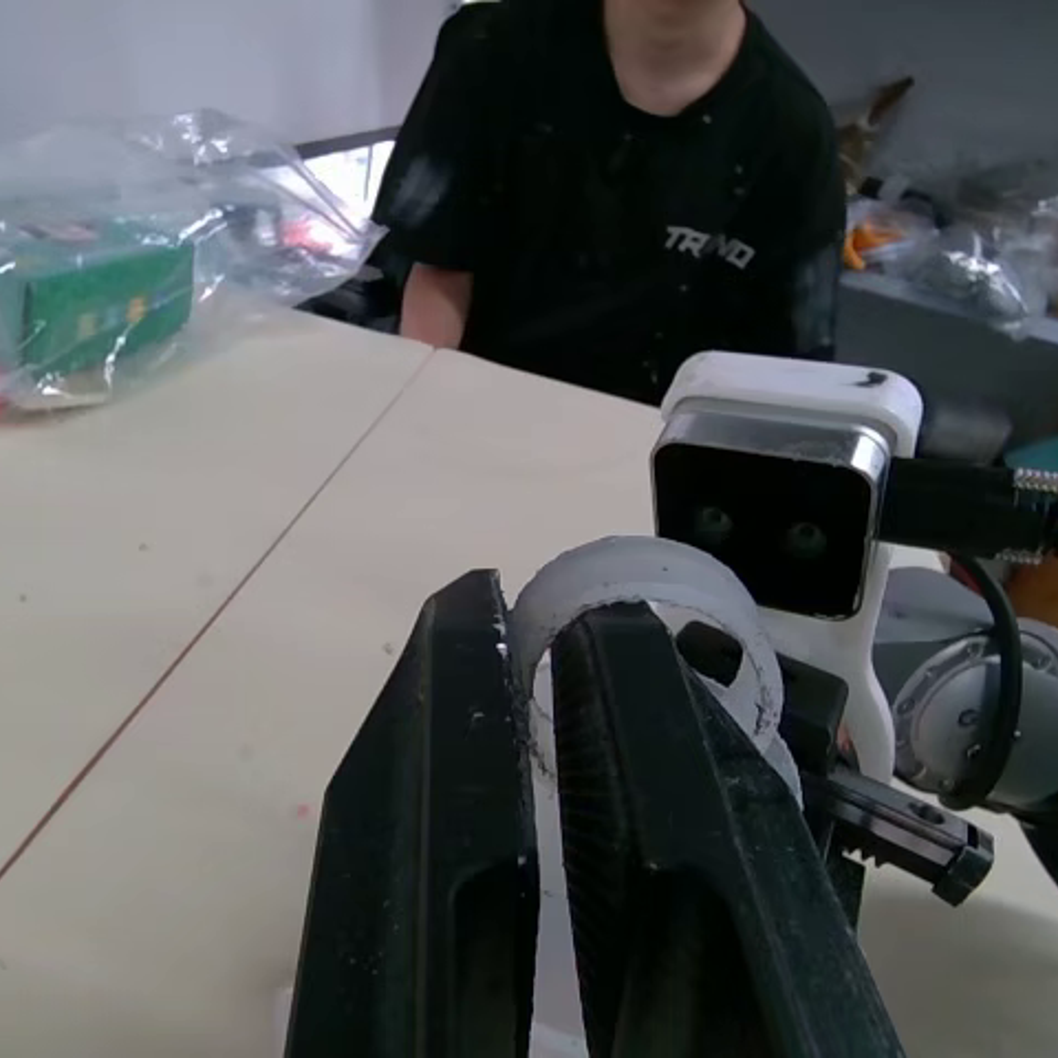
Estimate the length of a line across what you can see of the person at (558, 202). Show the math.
True size: about 47.5 cm
Opposite edges: (375, 202), (845, 202)
Size in the image = 845 - 375 = 470 px
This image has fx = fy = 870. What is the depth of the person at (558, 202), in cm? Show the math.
Depth = focal length * true size / size in the image = 870 * 47.5 / 470 = 87.9 cm
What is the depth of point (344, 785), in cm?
6.8
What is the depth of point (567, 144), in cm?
86.1
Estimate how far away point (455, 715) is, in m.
0.07
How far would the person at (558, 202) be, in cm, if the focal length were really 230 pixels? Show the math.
Depth = focal length * true size / size in the image = 230 * 47.5 / 470 = 23.2 cm
